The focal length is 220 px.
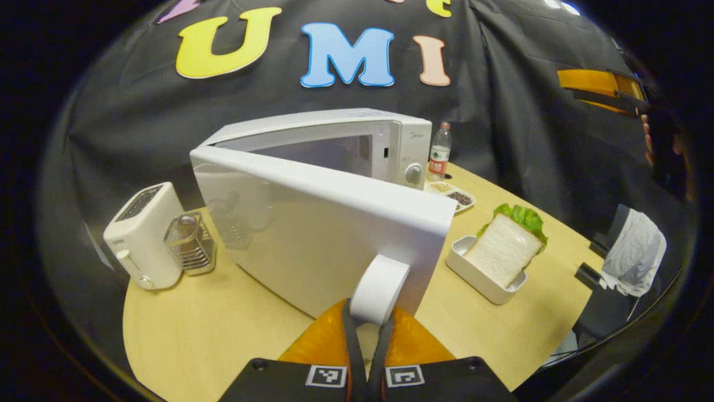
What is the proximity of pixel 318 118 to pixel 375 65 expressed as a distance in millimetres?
509

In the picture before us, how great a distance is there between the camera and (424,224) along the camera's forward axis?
4.16 inches

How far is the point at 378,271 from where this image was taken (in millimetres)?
117

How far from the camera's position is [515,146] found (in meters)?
0.826

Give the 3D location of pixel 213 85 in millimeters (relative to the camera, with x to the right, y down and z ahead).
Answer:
(-428, -394, 463)

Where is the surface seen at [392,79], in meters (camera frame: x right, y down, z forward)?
(0.133, -0.540, 0.732)

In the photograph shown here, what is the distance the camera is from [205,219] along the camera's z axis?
53.7 centimetres

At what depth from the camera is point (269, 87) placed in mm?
564

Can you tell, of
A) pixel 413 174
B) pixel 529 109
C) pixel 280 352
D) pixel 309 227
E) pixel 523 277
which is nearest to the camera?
pixel 309 227

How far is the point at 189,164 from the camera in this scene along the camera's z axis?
52.3 cm

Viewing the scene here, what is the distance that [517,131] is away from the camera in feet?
2.546

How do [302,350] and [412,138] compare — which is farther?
[412,138]

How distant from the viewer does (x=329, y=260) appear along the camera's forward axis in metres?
0.163

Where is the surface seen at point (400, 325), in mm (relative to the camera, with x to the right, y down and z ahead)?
(23, 77, 100)

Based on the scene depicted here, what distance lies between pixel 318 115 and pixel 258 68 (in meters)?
0.344

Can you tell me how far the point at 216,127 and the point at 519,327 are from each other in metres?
0.912

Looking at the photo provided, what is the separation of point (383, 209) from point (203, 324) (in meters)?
0.392

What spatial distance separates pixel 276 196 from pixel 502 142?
3.723 feet

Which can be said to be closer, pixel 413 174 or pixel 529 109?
pixel 413 174

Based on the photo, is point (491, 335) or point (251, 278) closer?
point (491, 335)

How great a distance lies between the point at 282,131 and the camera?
0.334 meters

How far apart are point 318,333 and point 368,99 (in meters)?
0.826

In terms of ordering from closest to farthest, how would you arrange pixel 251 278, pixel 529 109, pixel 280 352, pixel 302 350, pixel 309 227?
pixel 302 350 < pixel 309 227 < pixel 280 352 < pixel 251 278 < pixel 529 109
